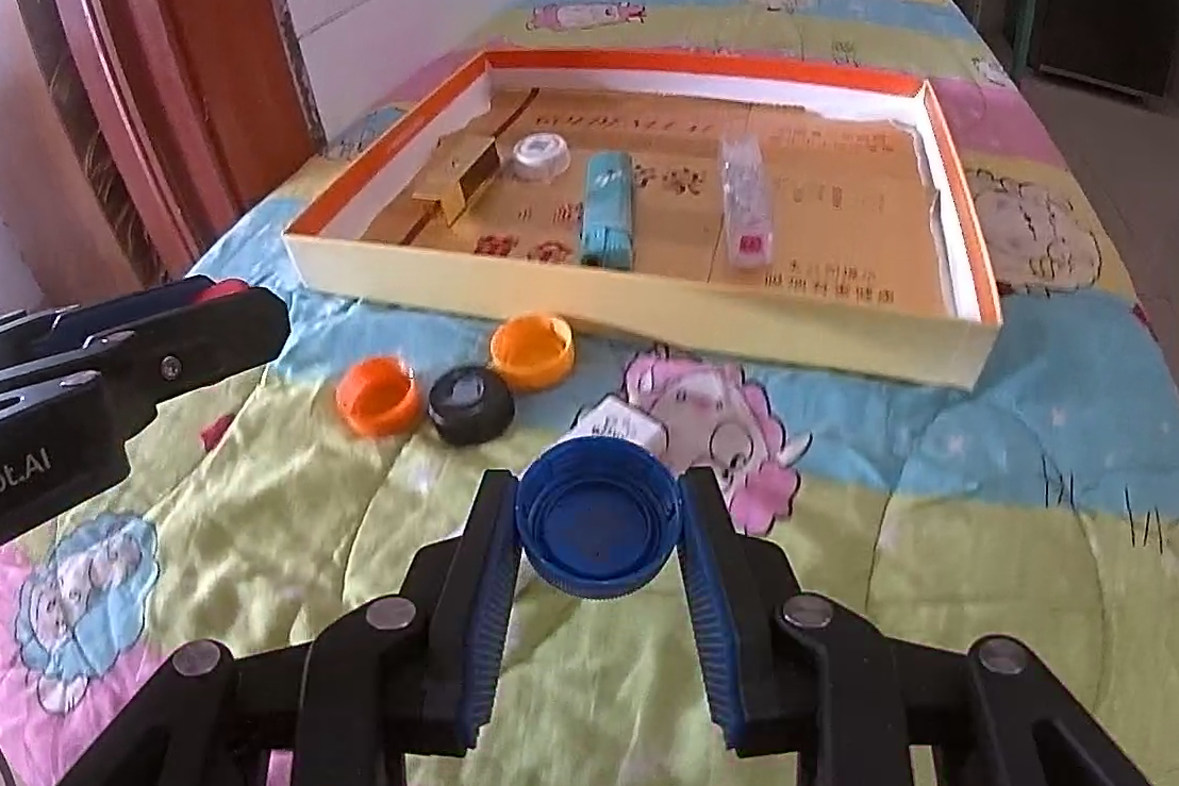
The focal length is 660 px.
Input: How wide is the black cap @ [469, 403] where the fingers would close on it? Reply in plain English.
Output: From the image, the width of the black cap @ [469, 403] is estimated at 2.9 centimeters.
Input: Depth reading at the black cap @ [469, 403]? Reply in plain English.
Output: Judging by eye, the black cap @ [469, 403] is 22.0 centimeters from the camera.
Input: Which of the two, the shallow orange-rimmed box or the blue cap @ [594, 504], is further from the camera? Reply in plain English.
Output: Between the shallow orange-rimmed box and the blue cap @ [594, 504], the greater distance from the camera belongs to the shallow orange-rimmed box.
